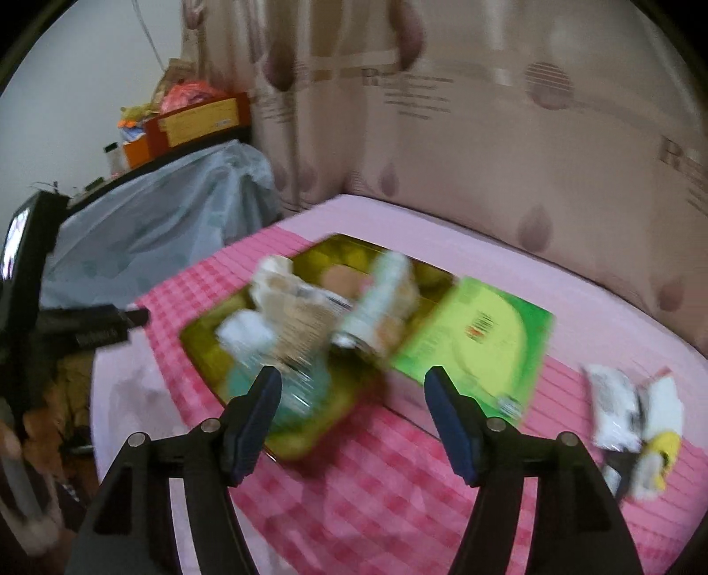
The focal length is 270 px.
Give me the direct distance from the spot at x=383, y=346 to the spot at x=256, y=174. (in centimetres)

Straight line: 80.9 centimetres.

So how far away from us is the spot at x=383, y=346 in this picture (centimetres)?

Looks like 21.7 centimetres.

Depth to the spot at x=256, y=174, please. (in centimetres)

Roughly 79.8 centimetres from the viewpoint.

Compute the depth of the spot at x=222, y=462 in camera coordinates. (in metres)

0.060 metres, roughly.

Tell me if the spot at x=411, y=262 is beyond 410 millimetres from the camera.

Nope

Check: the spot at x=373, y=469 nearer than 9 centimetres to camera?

Nope

